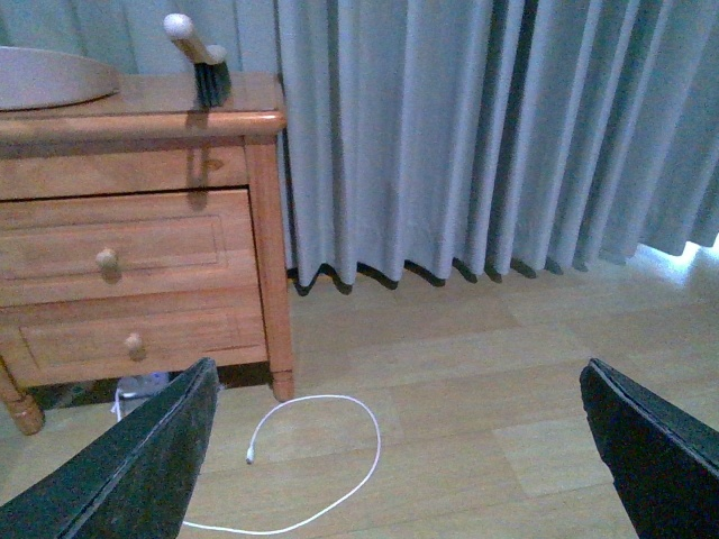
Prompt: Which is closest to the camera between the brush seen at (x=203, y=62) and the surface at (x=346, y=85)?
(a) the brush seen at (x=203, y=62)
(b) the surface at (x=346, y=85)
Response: a

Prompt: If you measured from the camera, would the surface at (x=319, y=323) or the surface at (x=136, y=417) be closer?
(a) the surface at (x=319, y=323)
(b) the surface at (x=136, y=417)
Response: b

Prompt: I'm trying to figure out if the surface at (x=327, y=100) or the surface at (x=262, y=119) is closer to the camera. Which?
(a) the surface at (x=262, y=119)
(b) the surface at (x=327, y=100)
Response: a

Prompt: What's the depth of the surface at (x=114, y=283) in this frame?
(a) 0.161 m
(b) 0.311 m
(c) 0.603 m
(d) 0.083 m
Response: c

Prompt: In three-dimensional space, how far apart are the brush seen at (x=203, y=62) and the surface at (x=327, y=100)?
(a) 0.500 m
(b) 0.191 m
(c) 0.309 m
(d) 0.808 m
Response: c

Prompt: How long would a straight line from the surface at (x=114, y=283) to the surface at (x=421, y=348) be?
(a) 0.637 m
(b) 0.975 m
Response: a

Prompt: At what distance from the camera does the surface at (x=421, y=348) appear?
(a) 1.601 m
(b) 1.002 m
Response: b

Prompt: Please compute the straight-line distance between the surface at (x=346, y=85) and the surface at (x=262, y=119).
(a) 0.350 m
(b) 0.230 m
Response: a

